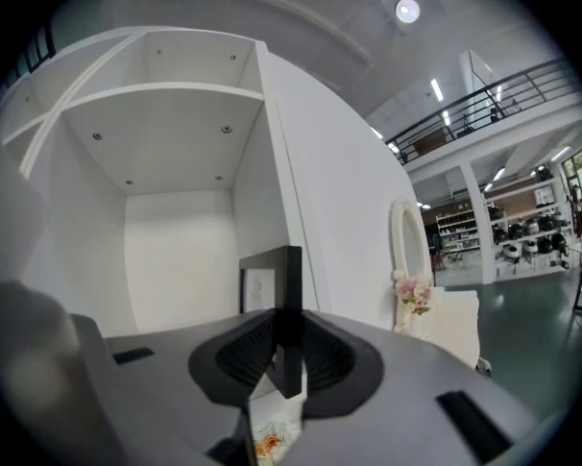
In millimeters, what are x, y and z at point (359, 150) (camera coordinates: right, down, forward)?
(420, -509, 776)

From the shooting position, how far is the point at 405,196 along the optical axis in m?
1.10

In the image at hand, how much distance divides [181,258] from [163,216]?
9.9cm

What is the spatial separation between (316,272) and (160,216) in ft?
1.08

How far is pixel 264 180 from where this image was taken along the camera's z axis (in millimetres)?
146

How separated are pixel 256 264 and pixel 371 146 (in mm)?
1210

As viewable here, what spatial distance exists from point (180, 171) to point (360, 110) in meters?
4.54

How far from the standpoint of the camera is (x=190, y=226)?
27.5 centimetres

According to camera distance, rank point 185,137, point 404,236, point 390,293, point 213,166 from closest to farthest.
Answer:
point 185,137 < point 213,166 < point 390,293 < point 404,236

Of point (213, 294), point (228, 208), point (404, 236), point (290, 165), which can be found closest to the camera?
point (290, 165)

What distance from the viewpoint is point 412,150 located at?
2969mm

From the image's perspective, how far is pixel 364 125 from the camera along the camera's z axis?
1.00 m

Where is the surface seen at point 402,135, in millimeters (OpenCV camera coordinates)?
(3183, -2790, 3087)

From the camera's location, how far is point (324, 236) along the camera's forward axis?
0.46 m

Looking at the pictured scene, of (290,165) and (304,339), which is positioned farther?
(290,165)

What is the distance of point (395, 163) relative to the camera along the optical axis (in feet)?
3.89

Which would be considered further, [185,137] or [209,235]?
[209,235]

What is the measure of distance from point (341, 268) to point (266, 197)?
0.42 metres

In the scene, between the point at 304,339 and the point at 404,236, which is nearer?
the point at 304,339

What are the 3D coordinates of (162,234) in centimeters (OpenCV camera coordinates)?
(-26.4, 0.2, 24.1)

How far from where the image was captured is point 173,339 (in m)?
0.04

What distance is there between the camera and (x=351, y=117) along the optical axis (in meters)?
0.90

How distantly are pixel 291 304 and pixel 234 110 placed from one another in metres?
0.22
